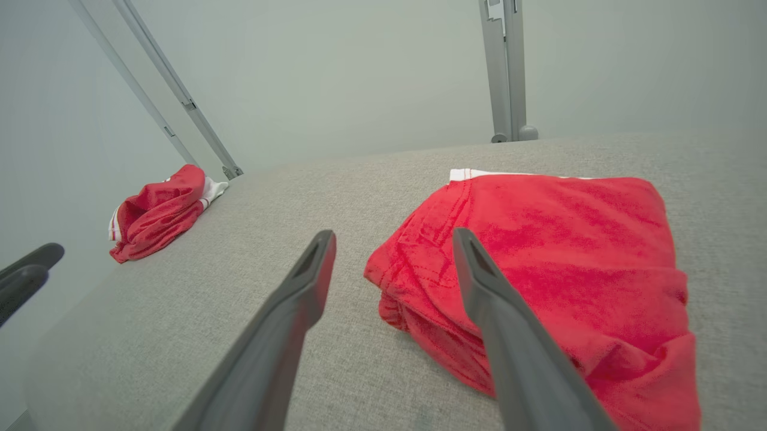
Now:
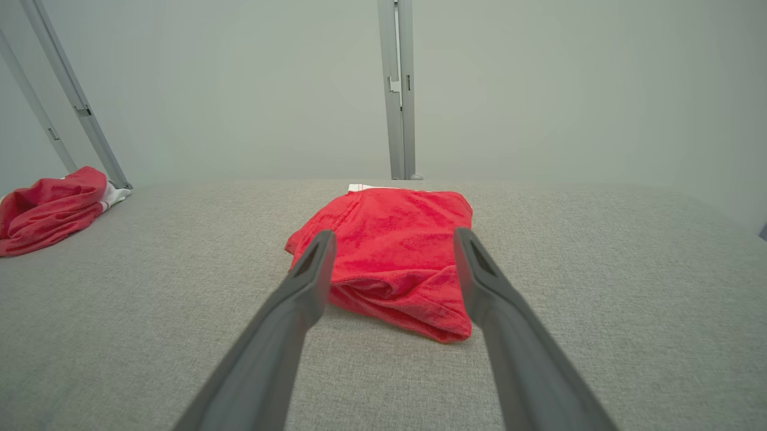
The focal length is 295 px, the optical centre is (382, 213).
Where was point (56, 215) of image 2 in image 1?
[162, 220]
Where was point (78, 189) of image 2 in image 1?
[177, 191]
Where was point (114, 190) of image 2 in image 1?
[213, 185]
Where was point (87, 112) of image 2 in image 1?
[193, 106]
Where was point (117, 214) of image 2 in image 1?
[215, 211]
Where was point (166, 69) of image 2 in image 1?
[245, 50]
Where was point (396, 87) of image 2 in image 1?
[497, 12]
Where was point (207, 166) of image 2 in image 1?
[298, 143]
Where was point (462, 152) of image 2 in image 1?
[598, 87]
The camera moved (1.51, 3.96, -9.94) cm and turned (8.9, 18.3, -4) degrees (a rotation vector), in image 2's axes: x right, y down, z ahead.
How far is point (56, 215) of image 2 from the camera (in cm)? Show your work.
Match in image 1: (162, 220)
Lens distortion: too large to triangulate
Estimated depth: about 42.2 cm
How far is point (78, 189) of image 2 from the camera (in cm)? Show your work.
Match in image 1: (177, 191)
Lens distortion: too large to triangulate
Estimated depth: about 45.4 cm
